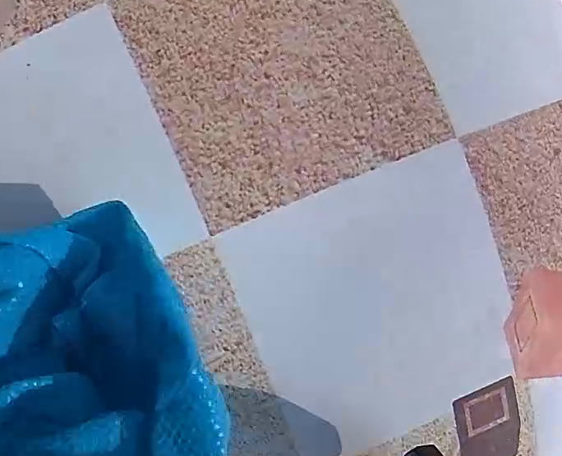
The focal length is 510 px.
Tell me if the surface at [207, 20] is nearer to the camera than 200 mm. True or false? true
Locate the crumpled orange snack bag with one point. I can't find the crumpled orange snack bag in this picture.
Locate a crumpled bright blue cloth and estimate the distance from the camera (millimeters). [45, 407], 78 mm
